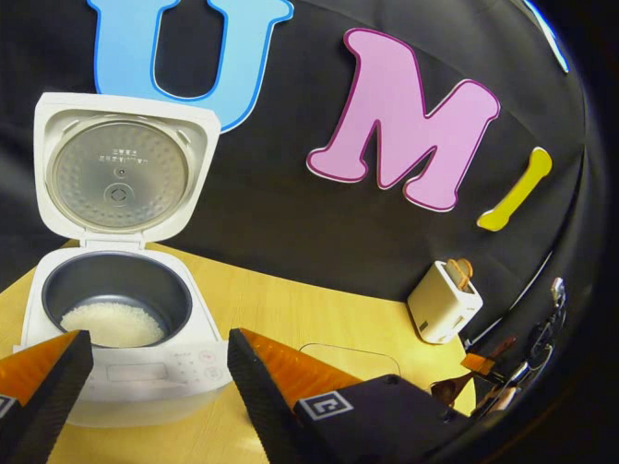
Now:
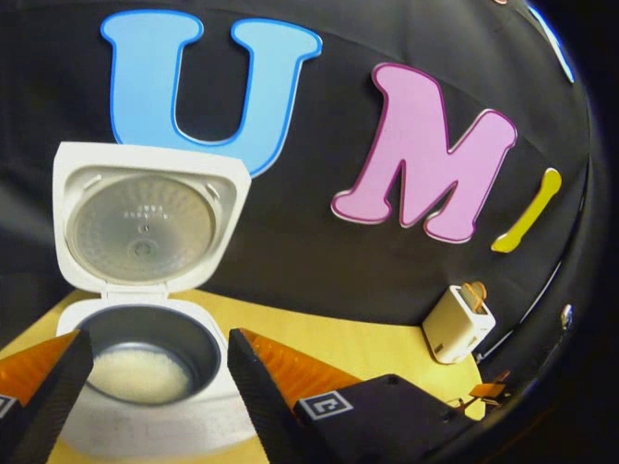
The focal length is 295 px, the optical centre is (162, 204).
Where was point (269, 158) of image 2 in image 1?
[243, 113]
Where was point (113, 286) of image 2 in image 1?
[90, 233]
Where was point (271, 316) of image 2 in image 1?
[252, 280]
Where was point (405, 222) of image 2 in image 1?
[383, 184]
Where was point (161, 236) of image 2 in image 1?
[137, 181]
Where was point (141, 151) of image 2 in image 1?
[118, 100]
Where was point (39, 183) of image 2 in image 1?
[27, 143]
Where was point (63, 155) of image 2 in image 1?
[44, 103]
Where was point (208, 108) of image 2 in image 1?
[185, 68]
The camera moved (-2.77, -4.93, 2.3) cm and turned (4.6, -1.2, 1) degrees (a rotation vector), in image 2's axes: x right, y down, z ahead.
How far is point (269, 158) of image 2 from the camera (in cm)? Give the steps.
In image 1: (243, 113)
Lens distortion: too large to triangulate
Depth by eye ≈ 43.0 cm
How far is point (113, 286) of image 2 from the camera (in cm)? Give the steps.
In image 1: (90, 233)
Lens distortion: too large to triangulate
Depth by eye ≈ 42.5 cm
